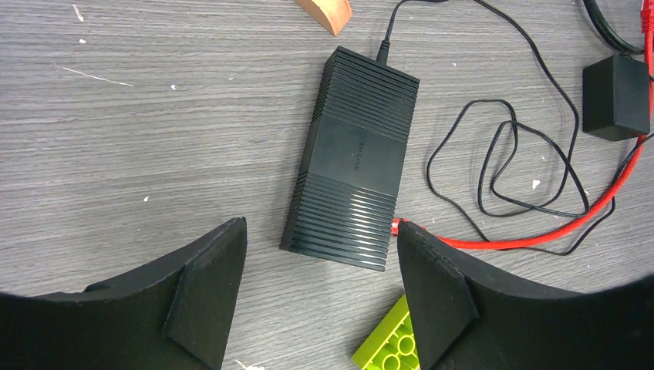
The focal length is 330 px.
Find the depth of the surface at <25, 44>.
1: 18.8 cm
2: 12.2 cm
1: 18.8 cm
Can you tell how far the surface at <307, 170> is from the camera?
1: 14.5 cm
2: 20.8 cm
2: 20.8 cm
Of the surface at <153, 254> and the surface at <491, 159>, which sits deeper in the scene?
1: the surface at <491, 159>
2: the surface at <153, 254>
1: the surface at <491, 159>
Seen from the camera, which is farther off, the surface at <311, 299> or the surface at <450, 142>?
1: the surface at <450, 142>
2: the surface at <311, 299>
1: the surface at <450, 142>
Tell me how far it is between the surface at <450, 142> and the surface at <25, 44>.
1: 29.2 cm
2: 16.8 cm
1: 29.2 cm
What's the depth to the surface at <298, 231>?
1: 20.1 cm
2: 37.1 cm
3: 10.9 cm
4: 5.9 cm
1: 20.1 cm
